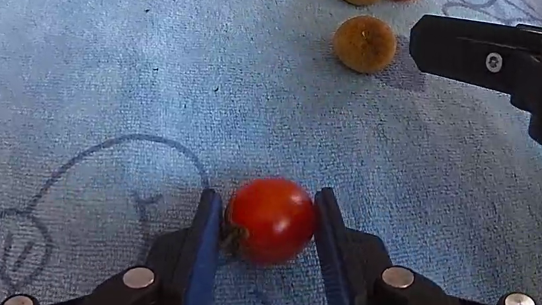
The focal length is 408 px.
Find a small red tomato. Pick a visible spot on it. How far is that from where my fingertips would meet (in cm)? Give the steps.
Where the fingertips would meet: at (266, 202), depth ≈ 13.1 cm
Small red tomato: at (272, 221), depth ≈ 10.9 cm
Forward = object depth − fingertip depth = 10.9 − 13.1 = -2.2 cm
Right of the fingertips ≈ 0.2 cm
Down from the fingertips ≈ 0.0 cm
Distance = √(forward² + right² + down²) = √((-2.2)² + 0.2² + 0.0²) = 2.2 cm
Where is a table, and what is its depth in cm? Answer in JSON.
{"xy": [74, 31], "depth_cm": 17.0}
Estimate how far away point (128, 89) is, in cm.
15.5
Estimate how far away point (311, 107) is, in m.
0.164
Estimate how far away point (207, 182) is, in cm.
13.6
